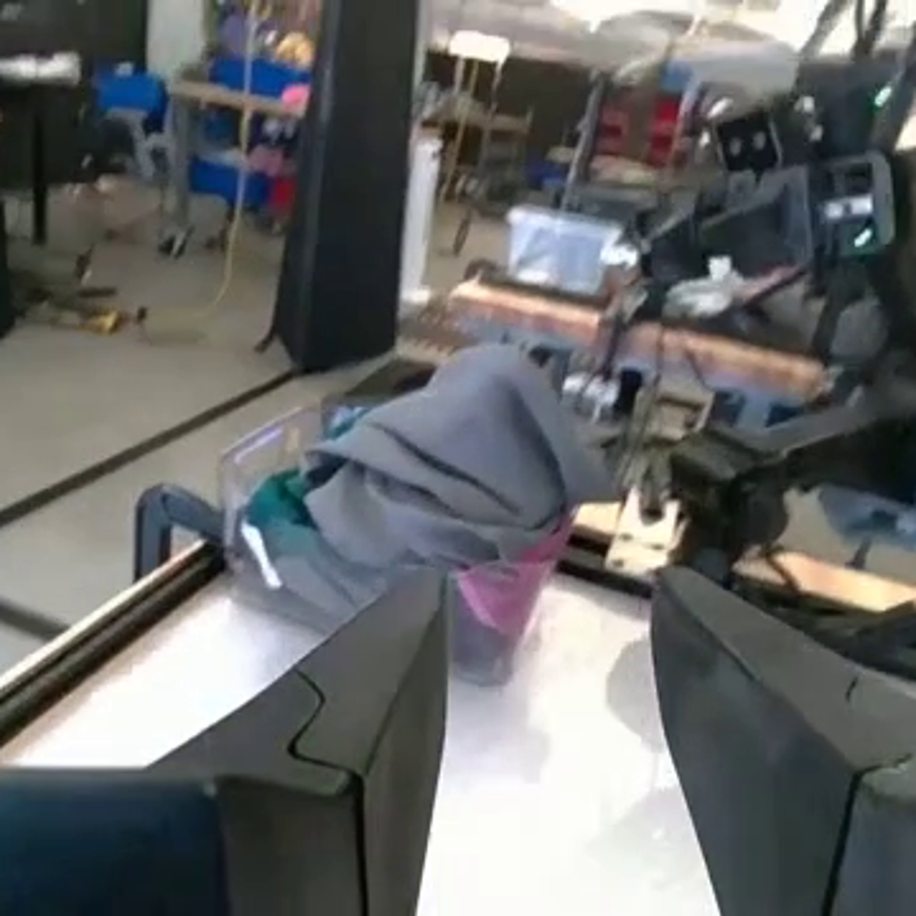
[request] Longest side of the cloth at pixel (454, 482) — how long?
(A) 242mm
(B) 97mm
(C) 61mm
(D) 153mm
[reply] (A) 242mm
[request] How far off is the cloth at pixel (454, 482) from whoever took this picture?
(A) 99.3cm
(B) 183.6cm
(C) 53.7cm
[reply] (C) 53.7cm
